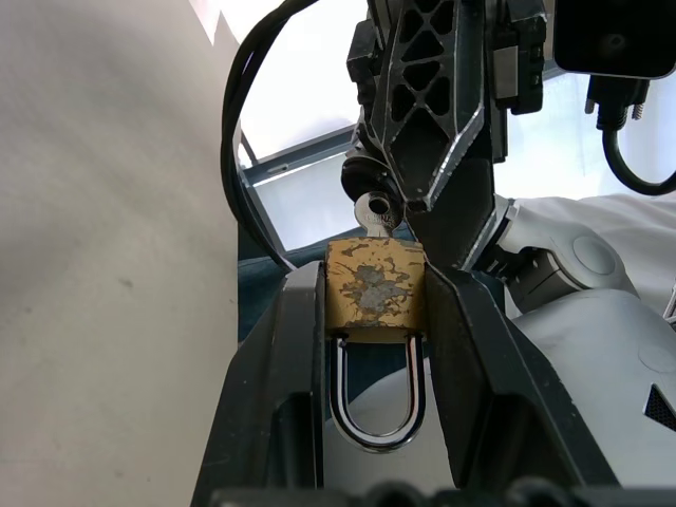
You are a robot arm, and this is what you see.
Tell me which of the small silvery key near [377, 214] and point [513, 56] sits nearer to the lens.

That's the small silvery key near [377, 214].

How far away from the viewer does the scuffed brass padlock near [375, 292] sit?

It's roughly 3.7 inches from the lens.

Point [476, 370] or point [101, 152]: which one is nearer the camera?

Looks like point [476, 370].

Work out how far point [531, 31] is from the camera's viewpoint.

4.9 inches.

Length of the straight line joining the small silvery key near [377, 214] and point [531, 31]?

I'd say 3.0 inches.

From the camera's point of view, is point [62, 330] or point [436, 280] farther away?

That's point [62, 330].

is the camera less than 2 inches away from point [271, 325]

no

